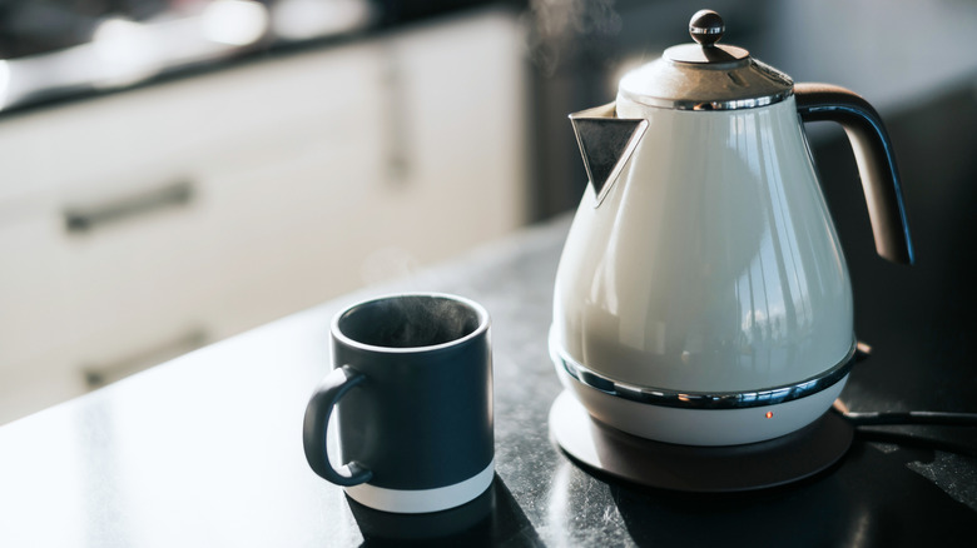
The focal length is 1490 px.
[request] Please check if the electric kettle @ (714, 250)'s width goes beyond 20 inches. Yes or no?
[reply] No
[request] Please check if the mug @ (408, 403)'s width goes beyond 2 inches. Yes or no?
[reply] Yes
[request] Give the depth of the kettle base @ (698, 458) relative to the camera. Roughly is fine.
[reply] 33 inches
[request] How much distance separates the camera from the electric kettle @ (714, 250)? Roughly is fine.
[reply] 31 inches
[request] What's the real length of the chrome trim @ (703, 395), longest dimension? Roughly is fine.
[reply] 6 inches
